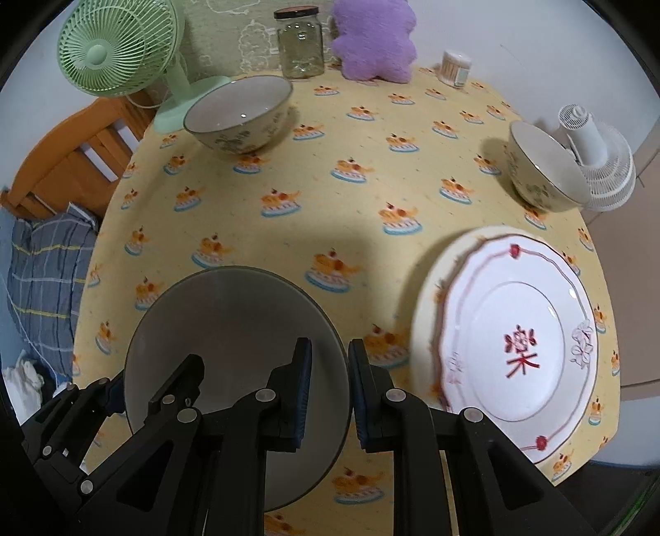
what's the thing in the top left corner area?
It's a light green electric fan.
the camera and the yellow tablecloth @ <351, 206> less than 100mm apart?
Nope.
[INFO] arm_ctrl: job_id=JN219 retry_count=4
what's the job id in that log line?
The job id is JN219.
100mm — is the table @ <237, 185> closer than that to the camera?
Nope.
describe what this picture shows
A black gripper reaches over a table with a yellow dessert-print cloth, holding bowls, plates, a jar and a purple plush toy, with a fan on either side.
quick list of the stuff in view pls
fans, bowls, plates, glass jar, purple plush, chair, table, gripper
